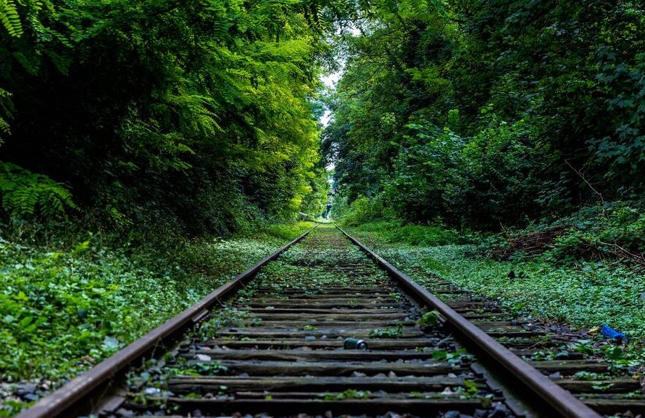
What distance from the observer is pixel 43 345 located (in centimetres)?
346

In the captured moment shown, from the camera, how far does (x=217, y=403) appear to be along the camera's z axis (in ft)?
8.77

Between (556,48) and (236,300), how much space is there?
25.2 feet

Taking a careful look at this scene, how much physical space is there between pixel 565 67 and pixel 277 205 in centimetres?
1651

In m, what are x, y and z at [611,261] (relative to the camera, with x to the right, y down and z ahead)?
(4.55, 0.83, 7.55)

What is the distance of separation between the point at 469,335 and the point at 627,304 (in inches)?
111

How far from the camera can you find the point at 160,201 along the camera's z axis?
11552mm

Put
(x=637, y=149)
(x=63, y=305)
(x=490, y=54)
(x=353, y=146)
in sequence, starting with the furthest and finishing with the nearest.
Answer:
(x=353, y=146) → (x=490, y=54) → (x=637, y=149) → (x=63, y=305)

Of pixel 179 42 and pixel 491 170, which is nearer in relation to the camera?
pixel 179 42

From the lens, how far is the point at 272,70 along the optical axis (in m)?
6.55

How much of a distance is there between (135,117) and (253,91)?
2438 mm

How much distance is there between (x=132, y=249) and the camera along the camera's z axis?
7504 mm

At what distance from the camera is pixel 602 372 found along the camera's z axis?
3280 mm

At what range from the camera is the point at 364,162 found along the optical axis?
111 ft

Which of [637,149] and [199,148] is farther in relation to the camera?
[199,148]

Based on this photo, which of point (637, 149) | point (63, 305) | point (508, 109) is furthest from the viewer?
point (508, 109)

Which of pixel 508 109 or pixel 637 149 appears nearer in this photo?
pixel 637 149

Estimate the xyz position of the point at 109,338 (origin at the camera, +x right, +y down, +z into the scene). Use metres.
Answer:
(-1.69, 1.02, 3.82)

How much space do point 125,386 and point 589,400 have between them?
8.85 feet

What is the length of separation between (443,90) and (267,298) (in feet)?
51.6

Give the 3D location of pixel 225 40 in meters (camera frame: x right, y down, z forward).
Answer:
(-1.07, -1.84, 5.32)

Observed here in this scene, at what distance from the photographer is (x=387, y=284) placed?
303 inches

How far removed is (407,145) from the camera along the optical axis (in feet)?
80.4
